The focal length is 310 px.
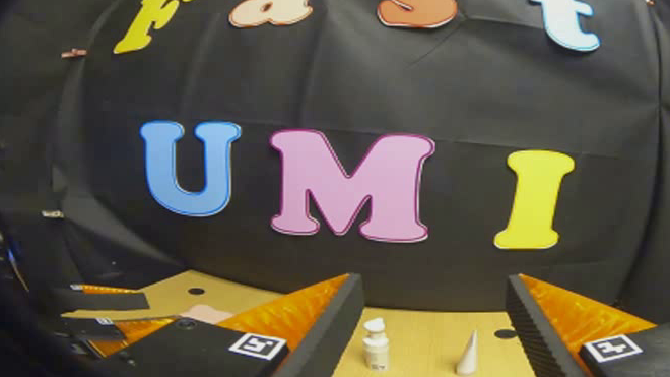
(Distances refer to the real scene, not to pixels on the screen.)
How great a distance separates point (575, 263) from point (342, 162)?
0.651 meters

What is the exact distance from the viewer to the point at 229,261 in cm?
84.8

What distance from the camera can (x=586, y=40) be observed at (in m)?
0.474

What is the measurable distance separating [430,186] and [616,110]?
1.721 ft

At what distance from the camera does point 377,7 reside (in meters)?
0.607

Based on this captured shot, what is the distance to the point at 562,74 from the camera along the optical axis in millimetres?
508

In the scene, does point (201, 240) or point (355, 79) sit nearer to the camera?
point (355, 79)

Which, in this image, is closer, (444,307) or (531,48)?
(531,48)

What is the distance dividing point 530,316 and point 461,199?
1.895 ft

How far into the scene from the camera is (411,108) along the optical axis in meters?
0.618

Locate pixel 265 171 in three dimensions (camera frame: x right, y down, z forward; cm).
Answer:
(-17.6, -4.5, 74.3)

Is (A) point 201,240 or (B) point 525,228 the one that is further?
(A) point 201,240

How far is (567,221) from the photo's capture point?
1.862ft

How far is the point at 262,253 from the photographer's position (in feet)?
2.633

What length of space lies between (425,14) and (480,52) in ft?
0.569

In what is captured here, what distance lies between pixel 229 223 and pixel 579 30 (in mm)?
1084

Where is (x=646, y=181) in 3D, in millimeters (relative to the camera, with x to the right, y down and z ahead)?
(781, -10, 478)

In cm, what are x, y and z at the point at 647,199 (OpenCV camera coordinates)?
(79.7, 4.8, 48.4)

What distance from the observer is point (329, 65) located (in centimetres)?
64.5

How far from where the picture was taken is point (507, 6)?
1.692 feet

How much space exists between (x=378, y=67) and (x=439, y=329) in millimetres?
707
